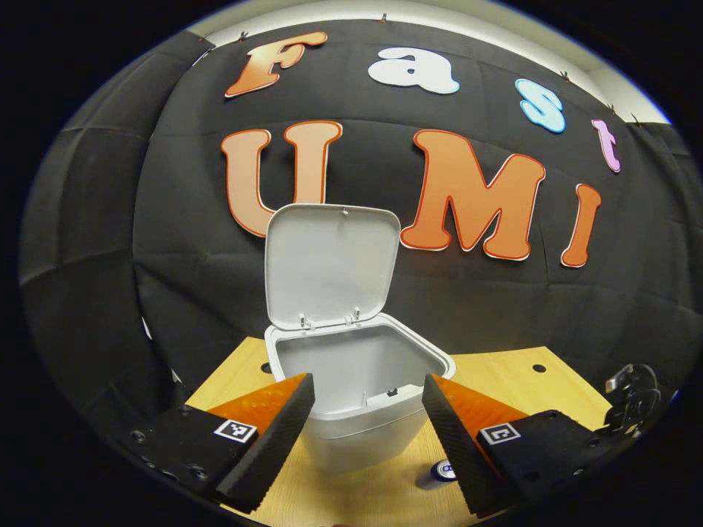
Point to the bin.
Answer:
(356, 394)

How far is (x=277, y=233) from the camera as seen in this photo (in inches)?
11.61

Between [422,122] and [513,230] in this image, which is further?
[513,230]

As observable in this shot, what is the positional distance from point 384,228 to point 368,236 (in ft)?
0.10

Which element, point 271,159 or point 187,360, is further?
point 187,360

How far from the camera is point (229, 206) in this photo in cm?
54.3

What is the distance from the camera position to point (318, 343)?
1.228ft

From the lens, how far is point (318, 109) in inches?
17.48

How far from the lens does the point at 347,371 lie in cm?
43.2

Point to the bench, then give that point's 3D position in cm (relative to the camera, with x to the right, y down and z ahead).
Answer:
(535, 394), at (53.0, 43.4, 41.8)

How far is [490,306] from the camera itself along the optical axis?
1.934 feet

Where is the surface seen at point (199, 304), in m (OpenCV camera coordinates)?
(-0.491, 0.141, 0.632)

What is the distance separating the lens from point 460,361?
2.125 feet

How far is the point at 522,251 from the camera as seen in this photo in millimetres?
517

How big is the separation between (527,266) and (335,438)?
66.2 cm

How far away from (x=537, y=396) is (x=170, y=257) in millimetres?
1169

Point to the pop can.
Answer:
(442, 471)

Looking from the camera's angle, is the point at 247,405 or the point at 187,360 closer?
the point at 247,405

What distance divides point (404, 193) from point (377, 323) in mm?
326

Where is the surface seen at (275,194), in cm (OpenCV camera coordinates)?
(-18.3, -18.8, 52.2)
